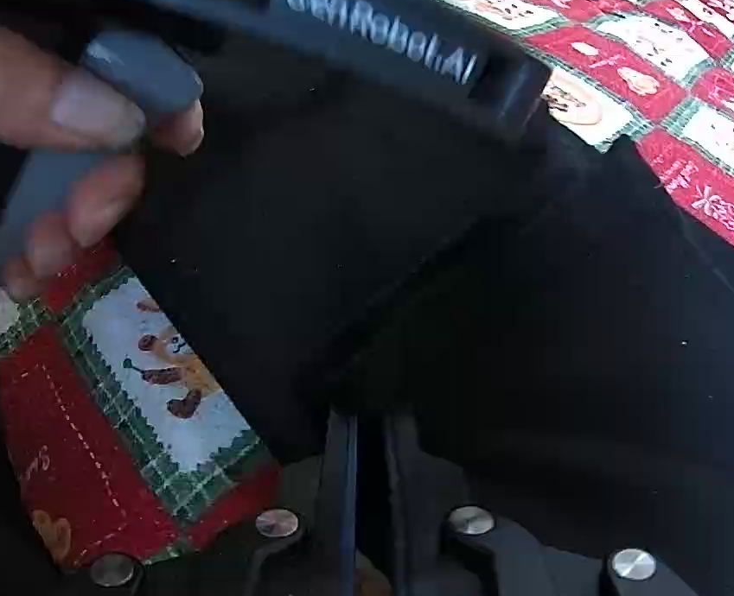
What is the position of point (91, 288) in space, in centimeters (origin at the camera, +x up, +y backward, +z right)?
(0.3, -17.1, -9.7)

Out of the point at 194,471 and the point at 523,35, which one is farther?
the point at 523,35

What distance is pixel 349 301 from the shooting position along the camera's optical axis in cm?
15.1

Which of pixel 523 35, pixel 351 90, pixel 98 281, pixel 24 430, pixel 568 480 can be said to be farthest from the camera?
pixel 523 35

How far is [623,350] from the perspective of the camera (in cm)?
13.5

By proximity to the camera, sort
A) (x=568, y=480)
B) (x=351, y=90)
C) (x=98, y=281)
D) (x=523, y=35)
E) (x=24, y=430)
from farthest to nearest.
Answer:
(x=523, y=35), (x=351, y=90), (x=98, y=281), (x=24, y=430), (x=568, y=480)

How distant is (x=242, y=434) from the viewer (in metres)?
0.138

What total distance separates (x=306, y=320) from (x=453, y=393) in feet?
0.151

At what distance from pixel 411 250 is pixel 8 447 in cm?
14.6

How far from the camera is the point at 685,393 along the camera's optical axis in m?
0.127

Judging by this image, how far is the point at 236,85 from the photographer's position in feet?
0.675

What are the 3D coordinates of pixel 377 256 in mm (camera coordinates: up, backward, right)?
(12, -157, 3)

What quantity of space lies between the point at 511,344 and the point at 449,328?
0.057 ft

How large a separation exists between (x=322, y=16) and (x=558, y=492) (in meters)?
0.118

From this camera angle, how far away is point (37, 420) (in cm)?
14.4

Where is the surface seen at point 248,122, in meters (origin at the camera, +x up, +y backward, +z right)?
(0.067, -0.191, -0.045)

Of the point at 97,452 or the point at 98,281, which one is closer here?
the point at 97,452

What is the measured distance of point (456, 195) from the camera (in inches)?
6.49

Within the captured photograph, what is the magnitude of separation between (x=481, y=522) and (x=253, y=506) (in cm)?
6.8

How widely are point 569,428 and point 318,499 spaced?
0.072m

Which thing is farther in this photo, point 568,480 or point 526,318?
point 526,318

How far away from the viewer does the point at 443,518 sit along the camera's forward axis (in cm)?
8.4

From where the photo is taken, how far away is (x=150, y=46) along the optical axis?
0.306 feet
